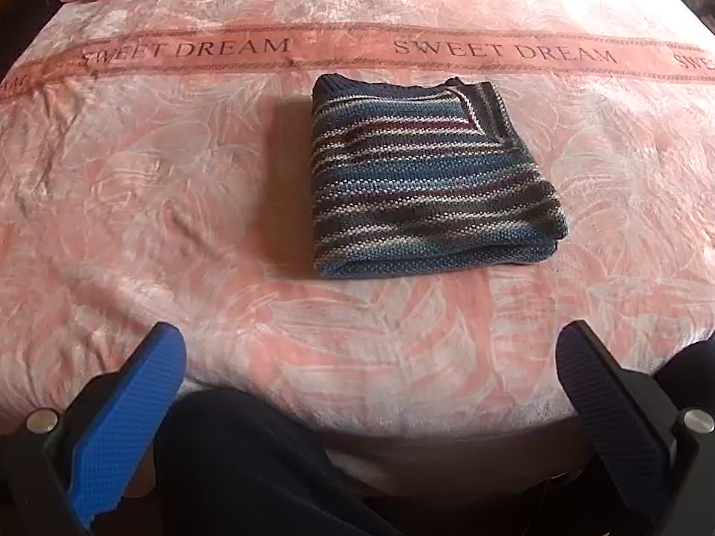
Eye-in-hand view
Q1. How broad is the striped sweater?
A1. around 238 mm

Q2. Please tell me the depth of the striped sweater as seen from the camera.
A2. around 462 mm

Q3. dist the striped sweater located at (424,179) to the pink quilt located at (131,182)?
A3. around 363 mm

